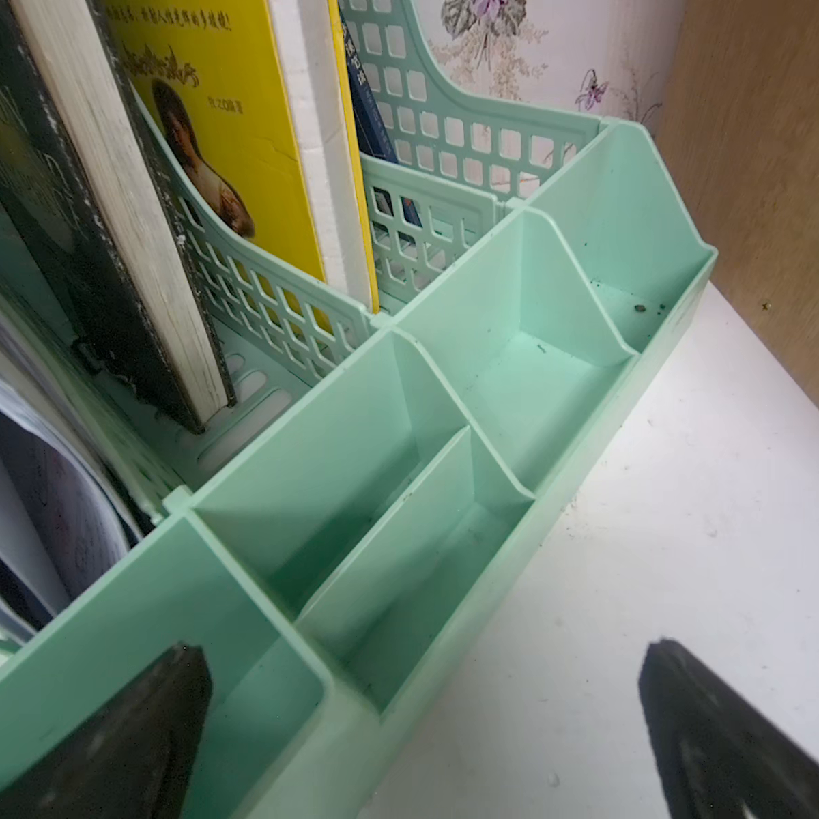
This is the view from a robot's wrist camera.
distance from camera to the yellow book seen at x=222, y=61?
A. 19 cm
B. 38 cm
-> A. 19 cm
Report fingertip-to-worn dark book seen at x=90, y=211 range.
A. 31 cm
B. 48 cm
C. 76 cm
D. 19 cm
-> D. 19 cm
gripper cam: up or down to line up with the yellow book seen at x=222, y=61?
A. up
B. down
-> A. up
How far do the fingertips need to slide left or right to match up with the yellow book seen at x=222, y=61?
A. left by 9 cm
B. right by 9 cm
-> A. left by 9 cm
